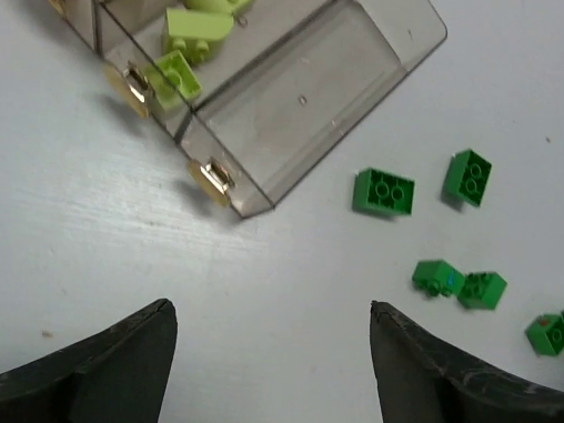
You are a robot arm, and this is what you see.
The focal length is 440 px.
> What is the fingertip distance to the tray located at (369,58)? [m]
0.333 m.
